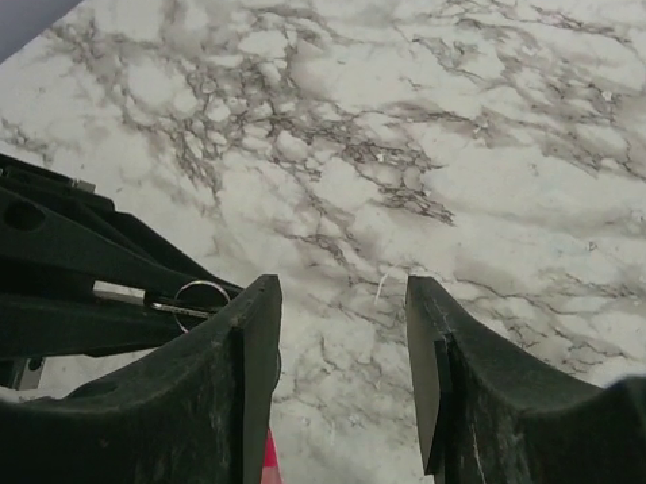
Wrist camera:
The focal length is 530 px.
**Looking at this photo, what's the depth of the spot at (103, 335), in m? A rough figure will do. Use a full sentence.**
The camera is separated from the spot at (103, 335) by 0.16m.

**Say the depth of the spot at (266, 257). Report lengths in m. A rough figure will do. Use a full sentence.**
The spot at (266, 257) sits 0.43m from the camera.

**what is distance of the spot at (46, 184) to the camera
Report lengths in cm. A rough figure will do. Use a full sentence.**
From where the picture was taken, the spot at (46, 184) is about 19cm away.

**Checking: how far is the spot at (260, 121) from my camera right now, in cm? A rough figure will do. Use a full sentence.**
The z-distance from the camera to the spot at (260, 121) is 51cm.

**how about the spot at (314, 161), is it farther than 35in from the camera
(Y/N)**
N

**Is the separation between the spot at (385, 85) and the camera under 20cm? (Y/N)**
N

